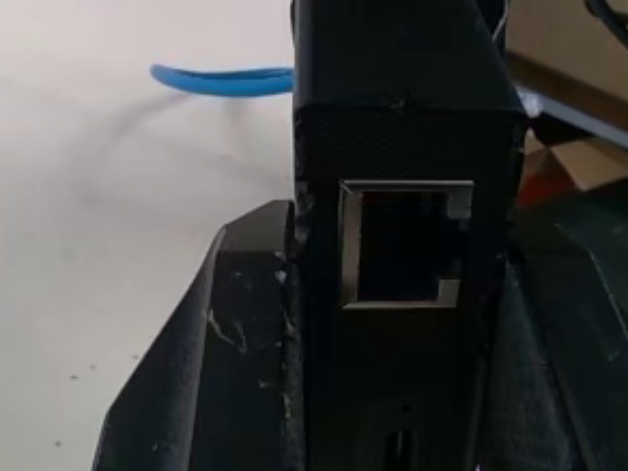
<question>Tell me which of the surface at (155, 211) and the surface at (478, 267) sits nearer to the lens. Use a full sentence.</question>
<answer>Of the surface at (478, 267) and the surface at (155, 211), the one nearer the lens is the surface at (478, 267).</answer>
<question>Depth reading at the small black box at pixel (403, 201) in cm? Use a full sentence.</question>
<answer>The camera sees the small black box at pixel (403, 201) at a depth of 7.7 centimetres.</answer>
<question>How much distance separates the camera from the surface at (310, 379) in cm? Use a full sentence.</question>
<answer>The surface at (310, 379) appears at a camera distance of 8.5 centimetres.</answer>
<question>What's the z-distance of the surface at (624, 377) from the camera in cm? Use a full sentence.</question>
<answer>In this image, the depth of the surface at (624, 377) is roughly 6.8 centimetres.</answer>
